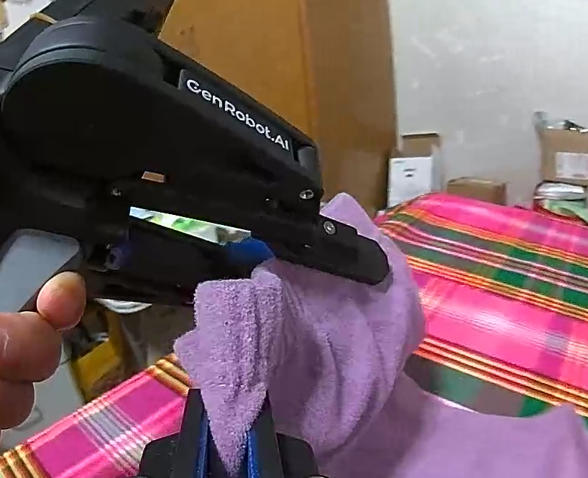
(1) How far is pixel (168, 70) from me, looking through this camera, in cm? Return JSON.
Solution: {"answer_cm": 10.2}
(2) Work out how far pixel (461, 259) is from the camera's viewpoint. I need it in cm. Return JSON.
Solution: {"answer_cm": 49.2}
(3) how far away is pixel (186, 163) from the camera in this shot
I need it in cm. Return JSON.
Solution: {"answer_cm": 11.4}
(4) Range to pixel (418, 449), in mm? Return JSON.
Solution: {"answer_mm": 241}
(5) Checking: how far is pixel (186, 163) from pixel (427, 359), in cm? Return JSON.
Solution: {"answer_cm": 28.1}
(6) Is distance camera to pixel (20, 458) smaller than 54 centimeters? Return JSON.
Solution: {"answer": true}
